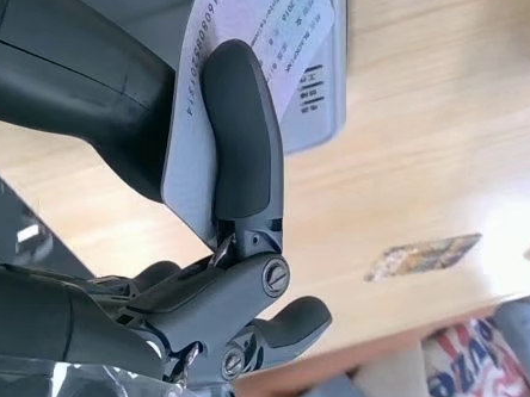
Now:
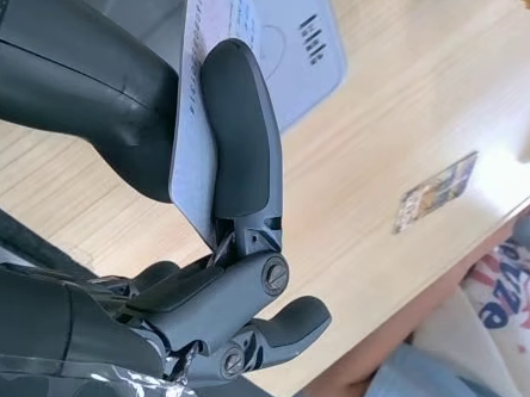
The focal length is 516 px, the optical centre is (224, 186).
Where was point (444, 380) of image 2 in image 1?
out of view
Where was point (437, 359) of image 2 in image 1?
out of view
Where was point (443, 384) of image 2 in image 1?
out of view
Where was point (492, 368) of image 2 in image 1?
out of view
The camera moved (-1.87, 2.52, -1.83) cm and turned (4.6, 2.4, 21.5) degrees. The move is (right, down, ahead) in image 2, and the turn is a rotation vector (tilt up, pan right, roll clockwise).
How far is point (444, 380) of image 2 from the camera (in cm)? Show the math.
Same point in image 1: out of view, so can't triangulate
Depth by eye ≈ 66.3 cm
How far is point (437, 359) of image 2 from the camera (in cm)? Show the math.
Same point in image 1: out of view, so can't triangulate
Depth by eye ≈ 68.8 cm
